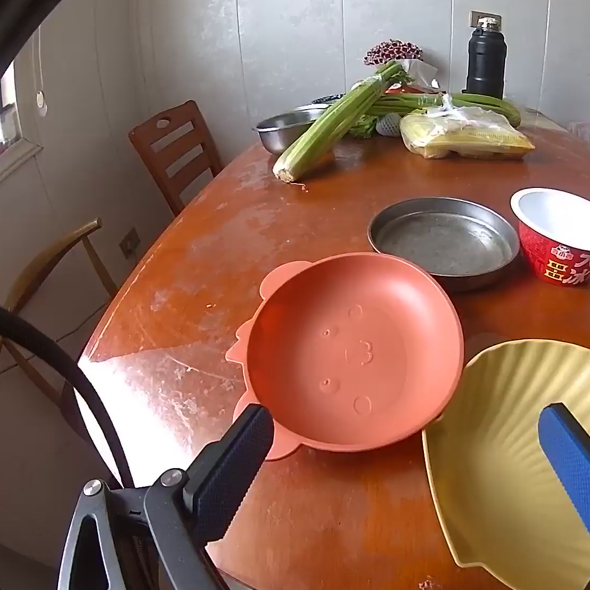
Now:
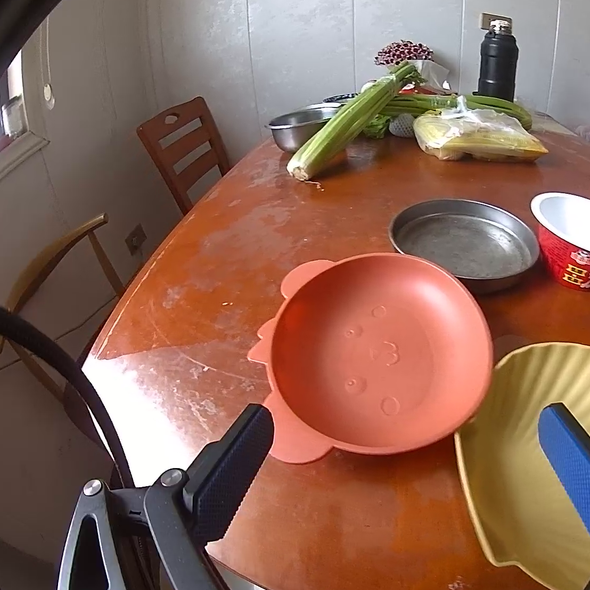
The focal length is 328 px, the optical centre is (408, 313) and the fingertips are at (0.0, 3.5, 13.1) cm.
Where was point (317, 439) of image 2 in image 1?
[286, 437]
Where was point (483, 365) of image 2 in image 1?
[454, 363]
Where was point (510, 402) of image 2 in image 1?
[483, 401]
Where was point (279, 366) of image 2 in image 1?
[254, 366]
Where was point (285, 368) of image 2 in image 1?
[260, 368]
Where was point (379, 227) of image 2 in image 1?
[361, 227]
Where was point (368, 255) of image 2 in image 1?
[345, 255]
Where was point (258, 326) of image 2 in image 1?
[237, 327]
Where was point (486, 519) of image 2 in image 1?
[452, 520]
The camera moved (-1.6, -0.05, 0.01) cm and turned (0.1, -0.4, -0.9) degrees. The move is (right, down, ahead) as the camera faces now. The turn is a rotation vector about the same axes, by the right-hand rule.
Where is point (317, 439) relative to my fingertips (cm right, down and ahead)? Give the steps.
Match in image 1: (286, 437)
Lens distortion: too large to triangulate
Estimated depth ≈ 14.5 cm
Right of the camera ≈ -4.4 cm
Down from the camera ≈ 6.1 cm
From the fingertips = (right, down, depth) - fingertips = (-4.4, 6.1, 14.5) - (0.0, 3.5, 13.1) = (-4.4, 2.6, 1.4) cm
Between the fingers? no
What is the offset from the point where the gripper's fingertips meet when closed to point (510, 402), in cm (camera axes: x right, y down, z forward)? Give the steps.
Match in image 1: (483, 401)
Lens distortion: too large to triangulate
Estimated depth ≈ 18.0 cm
Right of the camera ≈ 6.0 cm
Down from the camera ≈ 5.2 cm
From the fingertips = (right, down, depth) - fingertips = (6.0, 5.2, 18.0) - (0.0, 3.5, 13.1) = (6.0, 1.7, 4.9) cm
Between the fingers? no
